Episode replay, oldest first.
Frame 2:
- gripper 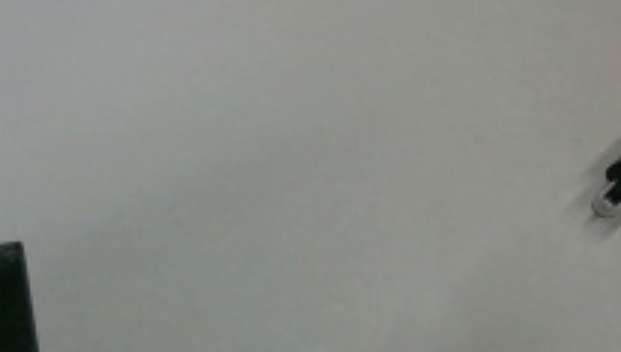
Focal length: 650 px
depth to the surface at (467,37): 19.1 cm
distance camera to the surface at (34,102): 16.6 cm
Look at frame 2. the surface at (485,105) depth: 17.4 cm
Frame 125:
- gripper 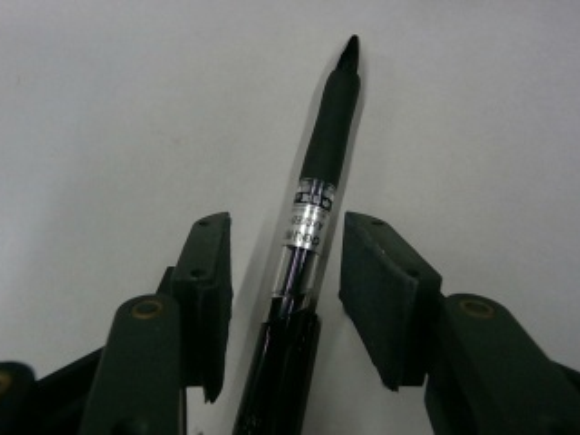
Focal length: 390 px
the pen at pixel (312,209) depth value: 11.3 cm
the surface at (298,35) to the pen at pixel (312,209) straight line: 7.2 cm
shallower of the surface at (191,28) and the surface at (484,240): the surface at (484,240)
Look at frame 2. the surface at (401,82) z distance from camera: 17.8 cm
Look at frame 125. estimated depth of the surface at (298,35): 14.5 cm
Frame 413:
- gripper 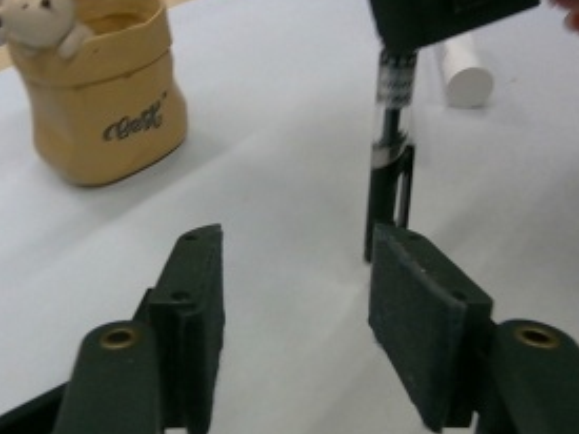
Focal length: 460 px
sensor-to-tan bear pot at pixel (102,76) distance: 20.2 cm
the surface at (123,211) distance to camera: 23.0 cm
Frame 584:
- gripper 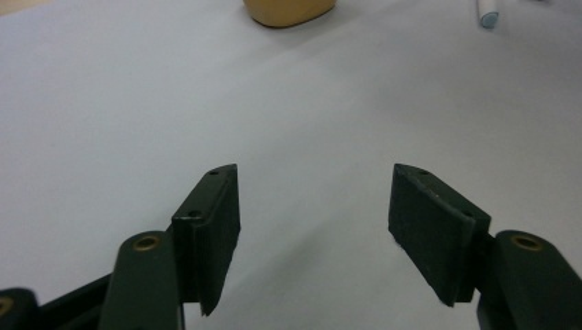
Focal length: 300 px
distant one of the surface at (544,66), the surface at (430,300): the surface at (544,66)
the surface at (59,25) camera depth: 25.6 cm
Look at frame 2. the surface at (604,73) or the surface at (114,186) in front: the surface at (114,186)
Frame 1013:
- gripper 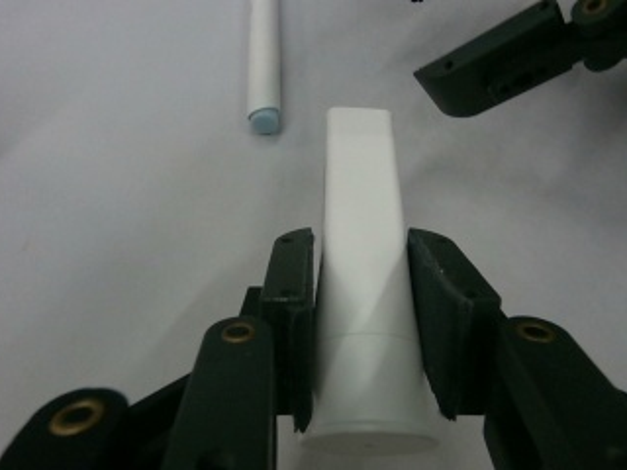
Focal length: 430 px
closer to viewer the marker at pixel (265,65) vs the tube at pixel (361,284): the tube
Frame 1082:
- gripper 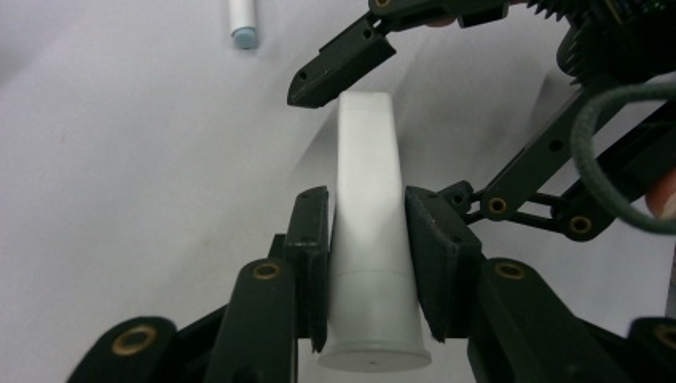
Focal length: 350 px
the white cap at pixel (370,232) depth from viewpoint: 8.0 cm
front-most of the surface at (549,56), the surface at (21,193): the surface at (21,193)
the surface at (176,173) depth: 14.7 cm
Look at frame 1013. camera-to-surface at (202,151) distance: 16.0 cm
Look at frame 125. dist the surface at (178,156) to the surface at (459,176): 9.1 cm
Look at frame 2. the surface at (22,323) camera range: 8.2 cm
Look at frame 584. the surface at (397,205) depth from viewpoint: 9.6 cm
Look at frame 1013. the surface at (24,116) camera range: 16.9 cm
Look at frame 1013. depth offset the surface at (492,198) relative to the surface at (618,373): 2.9 cm
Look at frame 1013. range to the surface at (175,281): 13.6 cm
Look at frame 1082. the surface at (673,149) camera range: 8.8 cm
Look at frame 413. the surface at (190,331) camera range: 6.8 cm
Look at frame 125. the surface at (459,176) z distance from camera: 12.4 cm
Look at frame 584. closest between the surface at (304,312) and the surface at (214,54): the surface at (304,312)
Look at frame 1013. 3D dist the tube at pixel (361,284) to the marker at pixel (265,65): 11.8 cm
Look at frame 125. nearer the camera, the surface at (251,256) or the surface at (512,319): the surface at (512,319)
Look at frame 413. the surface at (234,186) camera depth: 24.3 cm
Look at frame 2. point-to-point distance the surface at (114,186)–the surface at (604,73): 13.6 cm
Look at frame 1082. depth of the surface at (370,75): 17.7 cm
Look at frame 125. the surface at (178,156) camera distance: 13.5 cm
